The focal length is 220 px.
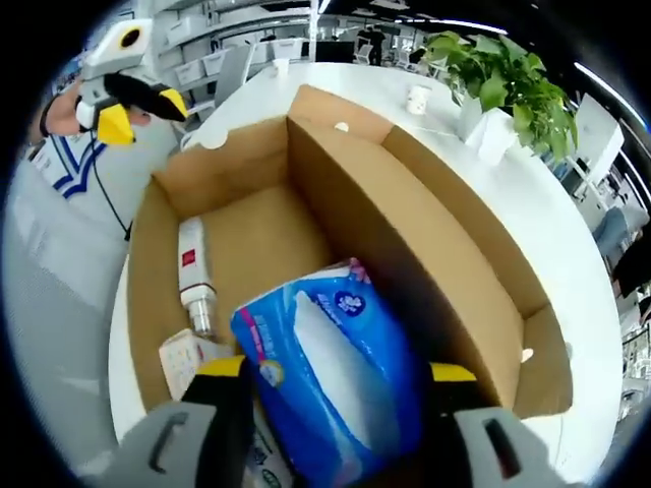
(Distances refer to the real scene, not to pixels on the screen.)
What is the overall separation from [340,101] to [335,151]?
0.105 metres

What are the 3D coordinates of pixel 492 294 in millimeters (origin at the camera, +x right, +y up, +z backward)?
(124, -26, -134)

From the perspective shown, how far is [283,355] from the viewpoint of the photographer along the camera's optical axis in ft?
0.346

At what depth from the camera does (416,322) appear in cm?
11.4

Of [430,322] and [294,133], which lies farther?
[294,133]

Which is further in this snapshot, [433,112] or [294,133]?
[433,112]

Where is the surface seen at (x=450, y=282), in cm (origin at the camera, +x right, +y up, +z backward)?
(6.1, -1.1, -10.2)

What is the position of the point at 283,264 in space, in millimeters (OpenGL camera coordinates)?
(-46, -3, -189)

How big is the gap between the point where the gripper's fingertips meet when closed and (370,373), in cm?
3.0

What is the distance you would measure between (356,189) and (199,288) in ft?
0.451

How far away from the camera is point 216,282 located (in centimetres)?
17.4

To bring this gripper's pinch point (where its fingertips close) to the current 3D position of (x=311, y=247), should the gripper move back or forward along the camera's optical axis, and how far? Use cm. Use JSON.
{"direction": "forward", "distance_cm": 7.2}

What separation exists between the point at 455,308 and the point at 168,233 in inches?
9.10

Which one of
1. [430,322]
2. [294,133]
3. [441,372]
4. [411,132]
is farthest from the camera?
[411,132]

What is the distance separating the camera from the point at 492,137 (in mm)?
311

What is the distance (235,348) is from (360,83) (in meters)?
0.835

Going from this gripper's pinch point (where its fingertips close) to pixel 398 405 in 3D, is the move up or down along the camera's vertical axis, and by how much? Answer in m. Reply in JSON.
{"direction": "down", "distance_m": 0.018}

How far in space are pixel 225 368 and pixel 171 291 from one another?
0.316ft

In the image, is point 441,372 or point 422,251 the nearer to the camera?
point 441,372

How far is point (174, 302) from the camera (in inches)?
5.21

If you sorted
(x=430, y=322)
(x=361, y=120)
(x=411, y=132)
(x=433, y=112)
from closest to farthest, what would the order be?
1. (x=430, y=322)
2. (x=361, y=120)
3. (x=411, y=132)
4. (x=433, y=112)

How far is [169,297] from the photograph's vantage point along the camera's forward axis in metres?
0.128

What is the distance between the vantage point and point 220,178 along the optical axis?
190mm

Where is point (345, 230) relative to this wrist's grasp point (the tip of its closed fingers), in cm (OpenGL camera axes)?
(-0.3, 7.9, -3.3)

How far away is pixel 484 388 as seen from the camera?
2.85 inches

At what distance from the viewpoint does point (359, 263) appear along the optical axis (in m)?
0.152

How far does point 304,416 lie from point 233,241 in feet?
0.561
